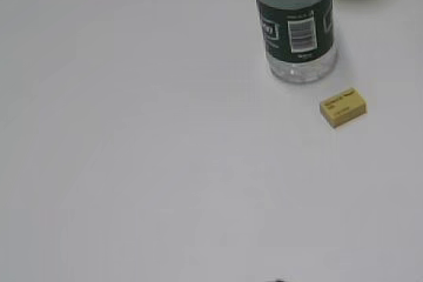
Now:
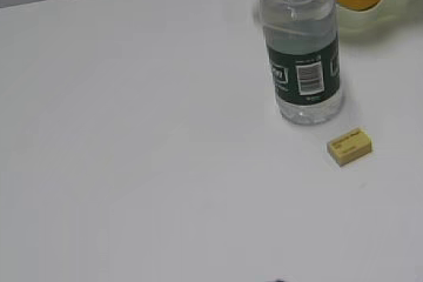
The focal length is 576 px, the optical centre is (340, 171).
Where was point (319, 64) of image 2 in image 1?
[311, 19]
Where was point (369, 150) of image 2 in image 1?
[363, 112]
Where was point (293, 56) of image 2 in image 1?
[284, 11]
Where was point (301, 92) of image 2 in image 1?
[292, 49]
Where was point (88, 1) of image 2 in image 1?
out of view
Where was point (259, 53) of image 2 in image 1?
[248, 6]
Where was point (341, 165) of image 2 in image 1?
[334, 126]
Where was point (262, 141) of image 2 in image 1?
[252, 100]
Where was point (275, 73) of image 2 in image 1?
[265, 28]
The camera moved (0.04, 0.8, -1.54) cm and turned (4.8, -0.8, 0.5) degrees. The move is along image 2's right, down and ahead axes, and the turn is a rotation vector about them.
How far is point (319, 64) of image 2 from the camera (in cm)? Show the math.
In image 1: (311, 19)
Lens distortion: small
Without the rotation = (311, 19) rotated by (-4.8, 0.8, -0.5) degrees = (318, 70)
Disparity in y = 70 − 64 = 6 px, too small to triangulate
Depth by eye ≈ 44.8 cm
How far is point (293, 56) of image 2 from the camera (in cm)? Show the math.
In image 1: (284, 11)
Lens distortion: small
Without the rotation = (284, 11) rotated by (-4.8, 0.8, -0.5) degrees = (292, 63)
Disparity in y = 63 − 56 = 7 px, too small to triangulate
Depth by eye ≈ 44.0 cm
